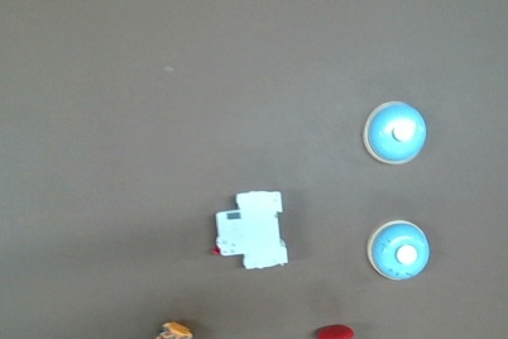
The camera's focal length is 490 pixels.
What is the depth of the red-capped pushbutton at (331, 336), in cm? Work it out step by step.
Physical size ≈ 3.7 cm
Edge pixels: (317, 336), (353, 336)
Size in pixels = 353 - 317 = 36 px
Depth = focal length × physical size / size in pixels = 490 × 3.7 / 36 = 50.4 cm
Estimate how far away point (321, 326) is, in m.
0.54
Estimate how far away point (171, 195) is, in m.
0.52
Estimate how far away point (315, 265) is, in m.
0.54
